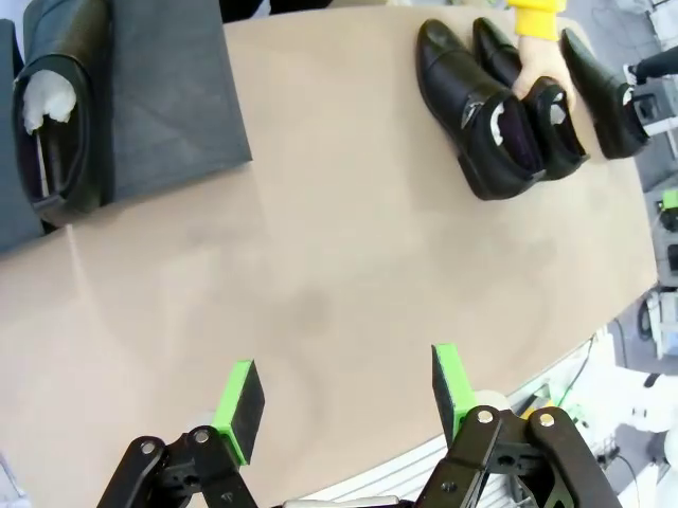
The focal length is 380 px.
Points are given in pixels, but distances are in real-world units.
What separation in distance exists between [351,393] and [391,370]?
5.7 cm

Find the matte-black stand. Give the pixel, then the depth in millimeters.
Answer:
[171,96], 323 millimeters

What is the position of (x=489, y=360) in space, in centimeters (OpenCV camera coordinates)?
(21.0, 14.2, 50.3)

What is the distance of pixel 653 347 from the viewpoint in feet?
6.594

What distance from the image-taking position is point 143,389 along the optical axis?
0.381m

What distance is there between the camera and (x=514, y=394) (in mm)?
678

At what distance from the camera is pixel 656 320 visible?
2.048m

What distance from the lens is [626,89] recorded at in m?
0.501

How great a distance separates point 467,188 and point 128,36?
0.452m

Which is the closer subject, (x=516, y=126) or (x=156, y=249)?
(x=156, y=249)

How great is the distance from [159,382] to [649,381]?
0.815 m

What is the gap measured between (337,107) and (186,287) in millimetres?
280

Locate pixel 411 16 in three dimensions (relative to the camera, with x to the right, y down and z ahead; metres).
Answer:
(0.105, -0.363, 0.487)

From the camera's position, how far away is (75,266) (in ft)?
1.194

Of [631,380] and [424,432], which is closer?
[424,432]

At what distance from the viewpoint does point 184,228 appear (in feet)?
1.316

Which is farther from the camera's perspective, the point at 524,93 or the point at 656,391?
the point at 656,391

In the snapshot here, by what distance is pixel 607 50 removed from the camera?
206.7 centimetres
